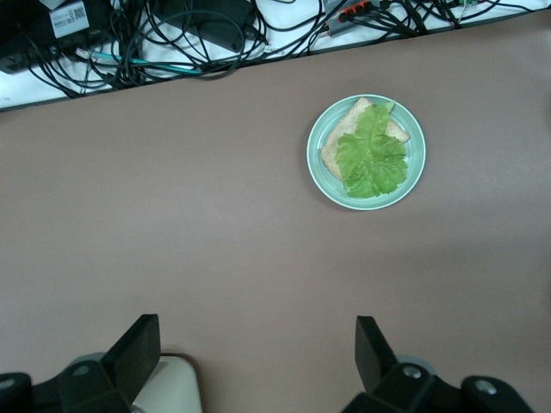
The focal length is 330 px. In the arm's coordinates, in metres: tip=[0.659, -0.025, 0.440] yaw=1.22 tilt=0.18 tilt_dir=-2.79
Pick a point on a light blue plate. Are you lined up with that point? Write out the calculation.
Light blue plate: pixel (331, 187)
Spot straight below the gripper: (302, 257)
Gap right in the image ~ 0.054 m
Gap up in the image ~ 0.122 m
Image right, in the arm's axes = (cos(yaw), sin(yaw)) = (cos(1.22), sin(1.22)) = (0.344, 0.939)
Image up, in the arm's axes = (-sin(yaw), cos(yaw)) = (-0.939, 0.344)
Move = gap right * image right + gap up * image up = 0.054 * (0.344, 0.939) + 0.122 * (-0.939, 0.344) = (-0.096, 0.093) m
Goal = tip + move = (0.659, -0.025) + (-0.096, 0.093) = (0.563, 0.068) m
Length of the move = sqrt((-0.096)**2 + 0.093**2) = 0.134 m
Lined up (within 0.02 m)? 0.134 >= 0.02, so no
